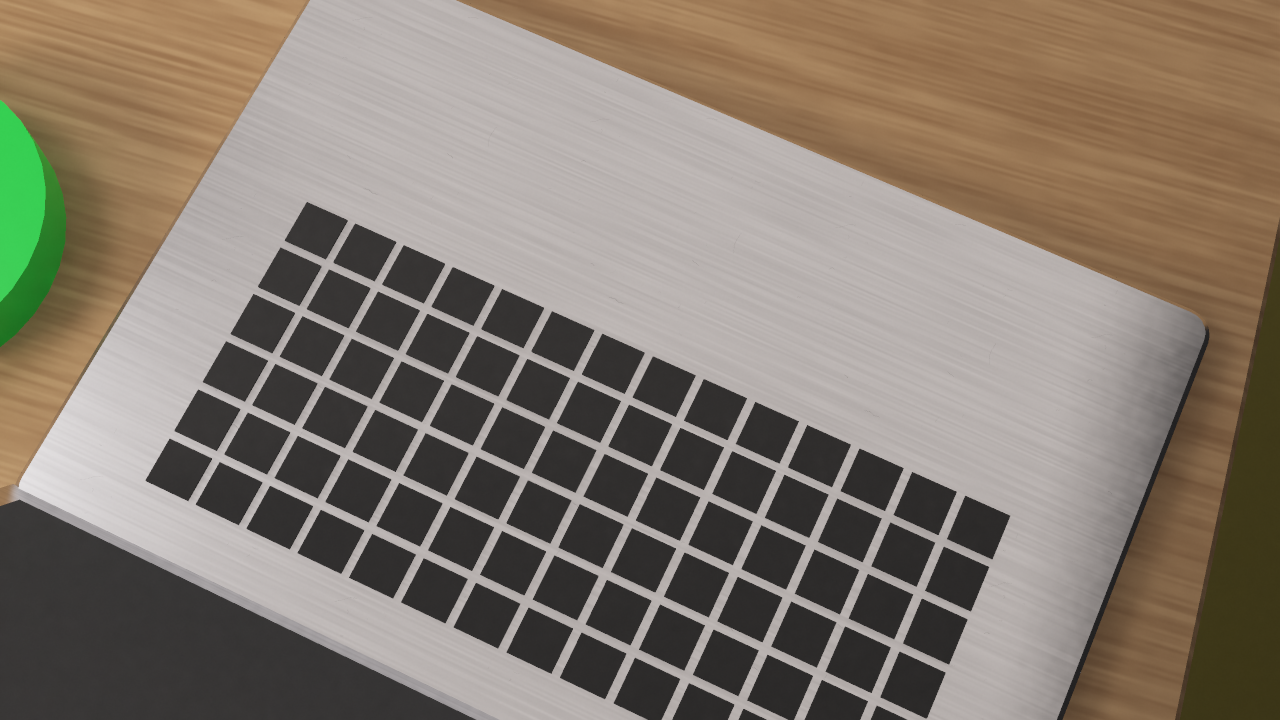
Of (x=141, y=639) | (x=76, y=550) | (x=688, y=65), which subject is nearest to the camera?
(x=141, y=639)

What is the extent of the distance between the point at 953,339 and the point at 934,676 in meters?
0.115

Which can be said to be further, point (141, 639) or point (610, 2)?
point (610, 2)

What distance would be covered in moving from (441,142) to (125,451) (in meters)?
0.152

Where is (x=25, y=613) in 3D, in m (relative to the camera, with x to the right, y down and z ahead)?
(-0.172, 0.071, 0.501)

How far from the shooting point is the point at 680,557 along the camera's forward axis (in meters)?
0.584

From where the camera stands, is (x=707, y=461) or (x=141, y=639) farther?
(x=707, y=461)

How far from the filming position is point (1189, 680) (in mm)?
848

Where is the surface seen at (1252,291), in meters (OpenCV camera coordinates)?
(0.216, -0.024, 0.629)

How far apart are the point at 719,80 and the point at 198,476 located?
233 millimetres

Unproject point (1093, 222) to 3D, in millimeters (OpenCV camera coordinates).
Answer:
(162, -49, 637)

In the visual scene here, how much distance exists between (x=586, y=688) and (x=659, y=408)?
0.316 feet

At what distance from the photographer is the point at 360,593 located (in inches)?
22.79

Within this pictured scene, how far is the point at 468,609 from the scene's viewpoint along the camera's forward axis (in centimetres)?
57.6

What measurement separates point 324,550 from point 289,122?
0.156m

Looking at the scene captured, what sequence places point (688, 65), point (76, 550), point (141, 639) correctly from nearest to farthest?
point (141, 639) < point (76, 550) < point (688, 65)

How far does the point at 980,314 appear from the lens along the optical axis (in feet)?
2.009

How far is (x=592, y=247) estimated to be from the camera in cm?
61.9

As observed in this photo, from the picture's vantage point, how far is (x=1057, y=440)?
0.598m

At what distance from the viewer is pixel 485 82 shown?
63.9 cm

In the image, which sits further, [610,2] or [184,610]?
[610,2]

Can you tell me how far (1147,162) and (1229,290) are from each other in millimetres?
55

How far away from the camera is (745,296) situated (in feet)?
2.013
